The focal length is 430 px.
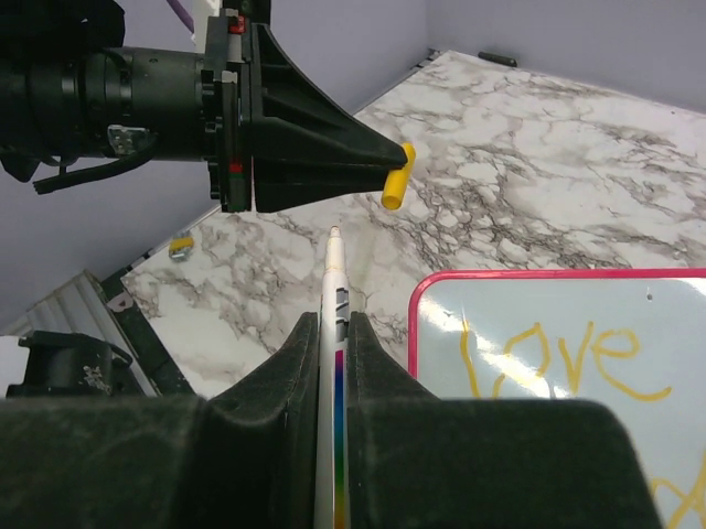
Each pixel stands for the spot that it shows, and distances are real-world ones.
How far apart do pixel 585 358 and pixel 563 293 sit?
0.040m

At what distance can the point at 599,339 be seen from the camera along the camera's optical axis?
0.256 meters

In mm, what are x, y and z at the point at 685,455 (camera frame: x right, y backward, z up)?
(182, -236, -104)

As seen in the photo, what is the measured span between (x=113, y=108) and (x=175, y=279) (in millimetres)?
415

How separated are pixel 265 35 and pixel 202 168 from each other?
0.462 m

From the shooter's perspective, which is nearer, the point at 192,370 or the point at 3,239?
the point at 192,370

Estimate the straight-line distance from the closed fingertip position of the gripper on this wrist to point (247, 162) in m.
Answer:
0.106

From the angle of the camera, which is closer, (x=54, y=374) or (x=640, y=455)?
(x=640, y=455)

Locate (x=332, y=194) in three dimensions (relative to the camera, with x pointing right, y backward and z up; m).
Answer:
(-0.013, -0.240, 0.040)

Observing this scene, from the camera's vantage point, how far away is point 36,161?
23.2 cm

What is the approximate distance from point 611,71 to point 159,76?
2.207ft

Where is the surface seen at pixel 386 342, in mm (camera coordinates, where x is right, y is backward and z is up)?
(33, -462, -80)

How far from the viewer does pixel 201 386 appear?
0.474 metres

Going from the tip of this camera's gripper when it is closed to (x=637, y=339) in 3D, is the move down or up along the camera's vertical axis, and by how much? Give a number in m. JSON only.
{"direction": "down", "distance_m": 0.023}

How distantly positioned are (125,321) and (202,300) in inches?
4.51

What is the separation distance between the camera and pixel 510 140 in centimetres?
62.2

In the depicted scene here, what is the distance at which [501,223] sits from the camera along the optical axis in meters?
0.530

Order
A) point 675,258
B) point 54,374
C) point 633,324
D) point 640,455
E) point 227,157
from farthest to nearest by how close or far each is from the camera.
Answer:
1. point 675,258
2. point 54,374
3. point 633,324
4. point 227,157
5. point 640,455

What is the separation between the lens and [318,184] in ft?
0.765

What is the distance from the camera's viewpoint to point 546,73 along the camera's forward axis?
0.713 meters

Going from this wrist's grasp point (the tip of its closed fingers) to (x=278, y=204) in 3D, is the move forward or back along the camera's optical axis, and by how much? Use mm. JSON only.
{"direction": "forward", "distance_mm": 91}

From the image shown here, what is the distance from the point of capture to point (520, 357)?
10.38 inches

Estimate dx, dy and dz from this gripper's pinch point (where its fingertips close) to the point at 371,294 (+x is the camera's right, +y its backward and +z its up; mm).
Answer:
(24, -355, -13)

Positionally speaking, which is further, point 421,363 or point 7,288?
point 7,288

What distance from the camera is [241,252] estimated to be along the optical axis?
1.943 ft

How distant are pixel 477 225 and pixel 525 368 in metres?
0.300

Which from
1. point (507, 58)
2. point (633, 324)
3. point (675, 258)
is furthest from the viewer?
point (507, 58)
